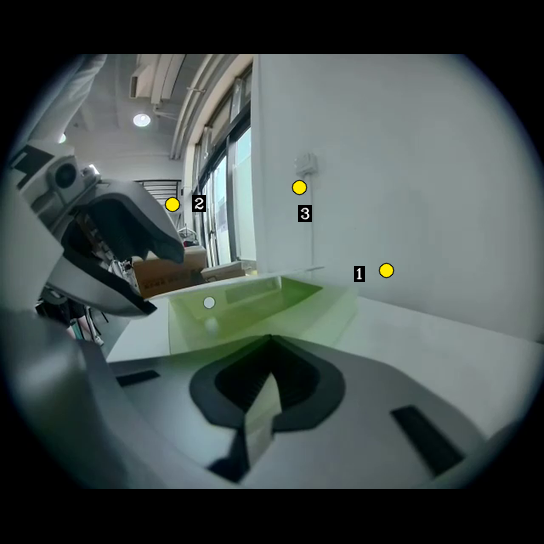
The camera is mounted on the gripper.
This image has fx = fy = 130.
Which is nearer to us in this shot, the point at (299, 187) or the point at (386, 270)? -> The point at (386, 270)
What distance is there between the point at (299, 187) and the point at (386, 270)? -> 46.1 centimeters
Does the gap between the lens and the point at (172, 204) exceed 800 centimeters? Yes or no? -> No
